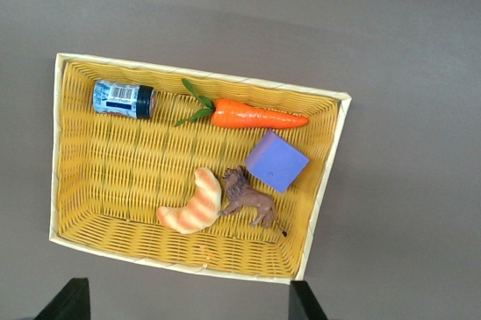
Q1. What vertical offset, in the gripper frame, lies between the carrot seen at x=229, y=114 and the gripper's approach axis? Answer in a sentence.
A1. Jog 9.3 centimetres up.

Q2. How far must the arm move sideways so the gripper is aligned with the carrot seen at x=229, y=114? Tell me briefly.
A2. Approximately 3.4 centimetres right.

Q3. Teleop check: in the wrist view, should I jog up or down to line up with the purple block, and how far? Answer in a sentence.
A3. Offset is 2.9 centimetres up.

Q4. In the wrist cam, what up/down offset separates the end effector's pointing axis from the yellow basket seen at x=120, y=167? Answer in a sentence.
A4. The yellow basket is 1.2 centimetres up.

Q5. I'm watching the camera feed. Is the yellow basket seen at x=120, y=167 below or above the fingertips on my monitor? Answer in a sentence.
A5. The yellow basket seen at x=120, y=167 appears above the fingertips in the picture.

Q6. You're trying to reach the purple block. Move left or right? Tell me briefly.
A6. My answer: right.

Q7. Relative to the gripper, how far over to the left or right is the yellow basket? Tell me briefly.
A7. Around 13.5 centimetres left.

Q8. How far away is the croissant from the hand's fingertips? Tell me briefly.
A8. Something like 35.3 centimetres.

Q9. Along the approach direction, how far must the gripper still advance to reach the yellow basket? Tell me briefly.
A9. 37.6 centimetres ahead.

